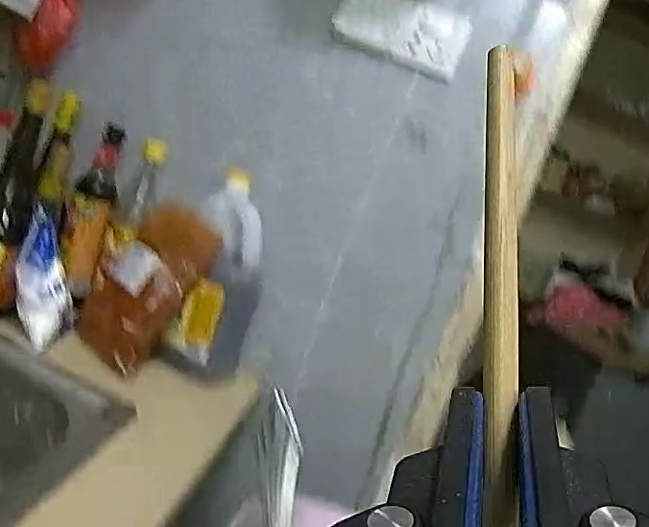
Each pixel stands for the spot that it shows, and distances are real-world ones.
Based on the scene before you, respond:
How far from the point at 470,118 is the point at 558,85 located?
132 mm

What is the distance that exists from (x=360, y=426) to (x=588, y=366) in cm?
61.2

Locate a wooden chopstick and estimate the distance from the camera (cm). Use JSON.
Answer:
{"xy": [500, 279], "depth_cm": 12.8}

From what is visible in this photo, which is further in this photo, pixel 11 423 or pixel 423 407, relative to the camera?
pixel 423 407

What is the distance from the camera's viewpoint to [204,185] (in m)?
0.780

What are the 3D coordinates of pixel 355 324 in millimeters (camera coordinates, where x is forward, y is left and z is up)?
(778, -40, -81)

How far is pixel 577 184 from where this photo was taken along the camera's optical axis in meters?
1.965

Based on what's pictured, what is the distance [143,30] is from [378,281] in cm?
48.9

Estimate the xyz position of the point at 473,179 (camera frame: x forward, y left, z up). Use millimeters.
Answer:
(744, -192, 110)

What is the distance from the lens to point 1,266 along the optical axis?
59.4 centimetres

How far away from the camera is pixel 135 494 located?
1.442 ft

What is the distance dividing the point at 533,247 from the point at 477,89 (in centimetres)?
141.0

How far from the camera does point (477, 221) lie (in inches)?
29.52

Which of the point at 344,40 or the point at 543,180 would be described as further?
the point at 543,180

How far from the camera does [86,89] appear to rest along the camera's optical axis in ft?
2.585

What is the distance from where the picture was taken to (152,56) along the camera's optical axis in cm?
77.4

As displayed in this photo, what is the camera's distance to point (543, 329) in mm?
1438
